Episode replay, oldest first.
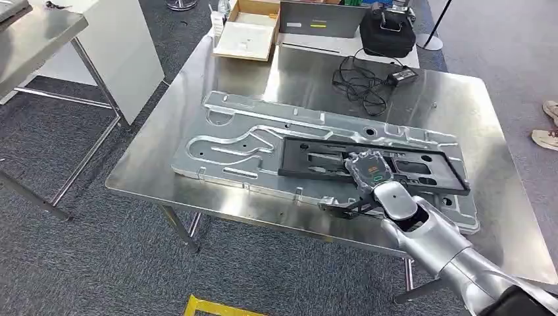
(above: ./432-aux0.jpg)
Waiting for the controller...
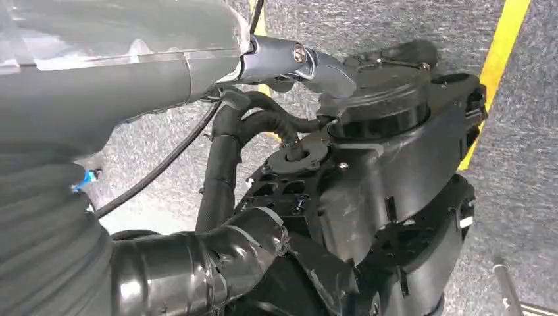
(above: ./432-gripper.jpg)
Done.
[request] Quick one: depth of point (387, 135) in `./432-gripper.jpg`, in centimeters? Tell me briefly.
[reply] Point (387, 135) in `./432-gripper.jpg` sits 20.7 centimetres from the camera.
